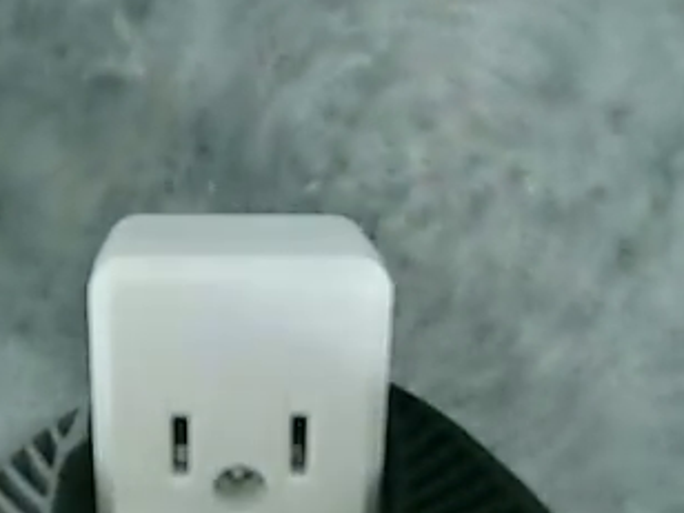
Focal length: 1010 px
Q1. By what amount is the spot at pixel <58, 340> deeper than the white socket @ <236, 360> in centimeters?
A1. 2.3

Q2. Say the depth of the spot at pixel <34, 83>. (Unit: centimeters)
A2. 10.1

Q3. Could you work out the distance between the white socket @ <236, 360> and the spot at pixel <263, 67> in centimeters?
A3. 3.0

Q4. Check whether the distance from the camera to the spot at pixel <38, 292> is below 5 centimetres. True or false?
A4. false

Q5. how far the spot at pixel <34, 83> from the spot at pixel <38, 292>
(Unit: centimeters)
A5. 2.6

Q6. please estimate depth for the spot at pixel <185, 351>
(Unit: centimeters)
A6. 9.5

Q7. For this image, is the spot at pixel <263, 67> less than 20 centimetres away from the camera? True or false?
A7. true

